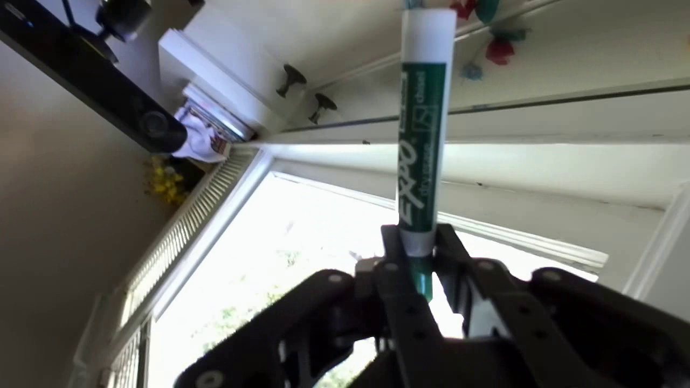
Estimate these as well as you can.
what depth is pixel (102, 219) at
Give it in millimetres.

1877 millimetres

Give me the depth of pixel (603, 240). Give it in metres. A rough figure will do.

0.33 metres

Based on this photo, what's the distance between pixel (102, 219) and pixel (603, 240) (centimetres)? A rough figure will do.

207 centimetres

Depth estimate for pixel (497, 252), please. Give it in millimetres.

441 millimetres

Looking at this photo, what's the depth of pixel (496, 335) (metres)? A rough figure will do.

0.10 metres

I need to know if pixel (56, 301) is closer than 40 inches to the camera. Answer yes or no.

no

